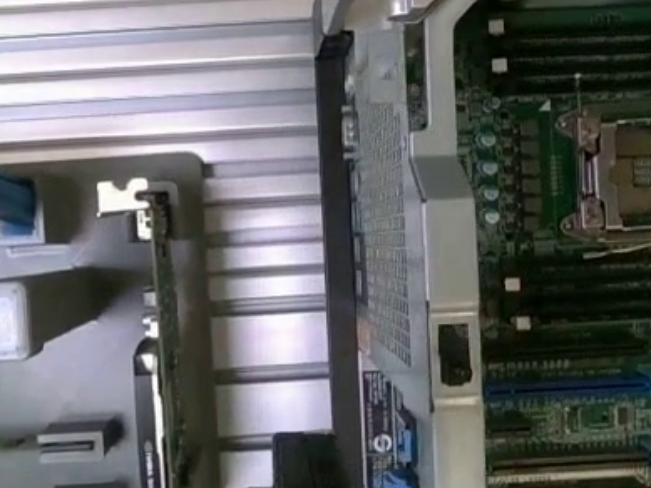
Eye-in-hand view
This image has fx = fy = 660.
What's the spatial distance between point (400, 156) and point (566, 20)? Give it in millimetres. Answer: About 189 mm.
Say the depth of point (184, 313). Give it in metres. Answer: About 0.367 m.
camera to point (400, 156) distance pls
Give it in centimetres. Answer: About 24.0 cm.
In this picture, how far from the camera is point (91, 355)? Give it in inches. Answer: About 14.2 in.
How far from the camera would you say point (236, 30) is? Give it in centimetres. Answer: About 37.5 cm.
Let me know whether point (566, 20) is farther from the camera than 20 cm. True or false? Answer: True.
